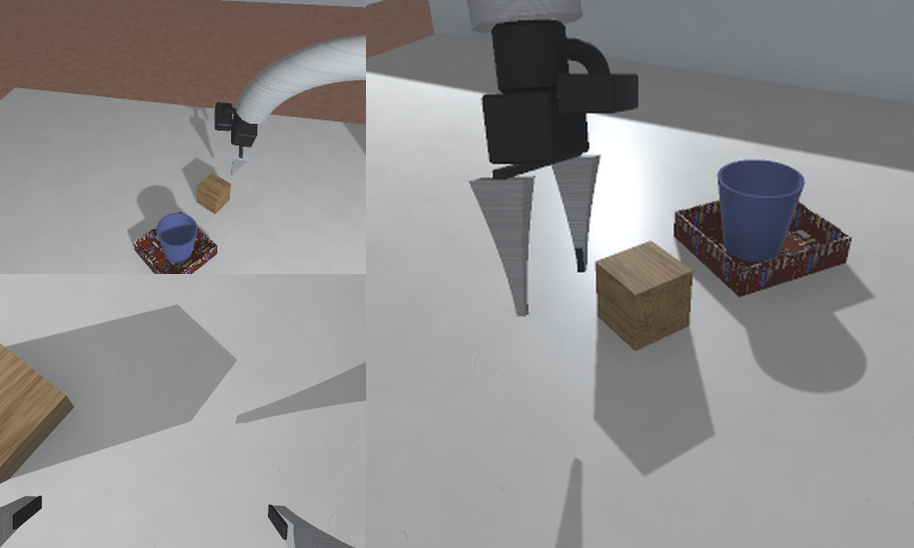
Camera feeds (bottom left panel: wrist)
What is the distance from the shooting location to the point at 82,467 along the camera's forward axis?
0.642 ft

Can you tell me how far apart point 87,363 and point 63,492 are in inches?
3.43

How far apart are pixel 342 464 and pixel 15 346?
272 mm

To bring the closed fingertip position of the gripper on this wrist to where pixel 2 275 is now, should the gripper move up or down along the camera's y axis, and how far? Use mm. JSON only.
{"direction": "up", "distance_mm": 130}

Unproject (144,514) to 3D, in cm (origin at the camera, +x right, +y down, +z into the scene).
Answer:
(-2.7, 7.2, 20.5)

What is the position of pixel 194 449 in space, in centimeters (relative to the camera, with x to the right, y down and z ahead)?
(0.9, 2.9, 21.9)

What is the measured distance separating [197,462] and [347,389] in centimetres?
15.7

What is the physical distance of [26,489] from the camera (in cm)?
18.5

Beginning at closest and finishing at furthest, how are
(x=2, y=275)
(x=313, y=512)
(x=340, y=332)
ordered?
(x=2, y=275), (x=313, y=512), (x=340, y=332)

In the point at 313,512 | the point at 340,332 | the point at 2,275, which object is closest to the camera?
the point at 2,275

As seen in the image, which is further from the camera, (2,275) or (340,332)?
(340,332)

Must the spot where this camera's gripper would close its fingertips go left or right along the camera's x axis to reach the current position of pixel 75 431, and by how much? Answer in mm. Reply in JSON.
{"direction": "left", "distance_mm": 60}

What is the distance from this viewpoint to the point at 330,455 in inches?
10.00

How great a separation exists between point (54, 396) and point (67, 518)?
0.093 meters

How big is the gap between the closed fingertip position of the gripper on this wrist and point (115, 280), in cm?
16.4

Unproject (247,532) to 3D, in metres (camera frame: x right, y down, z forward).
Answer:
(0.050, 0.093, 0.226)

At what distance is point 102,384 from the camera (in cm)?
20.4

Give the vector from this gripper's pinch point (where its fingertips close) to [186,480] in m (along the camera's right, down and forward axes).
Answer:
(0.014, 0.009, 0.087)

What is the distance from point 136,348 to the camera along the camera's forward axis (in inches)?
8.38

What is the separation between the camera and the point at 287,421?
244 mm

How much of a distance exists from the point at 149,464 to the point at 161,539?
54 mm

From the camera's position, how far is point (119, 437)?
8.04 inches

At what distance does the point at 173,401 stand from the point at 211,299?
8.9 centimetres

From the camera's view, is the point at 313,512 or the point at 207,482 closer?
the point at 207,482

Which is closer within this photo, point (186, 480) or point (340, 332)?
point (186, 480)

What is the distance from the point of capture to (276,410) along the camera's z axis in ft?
0.795

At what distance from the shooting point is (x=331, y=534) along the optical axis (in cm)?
24.7
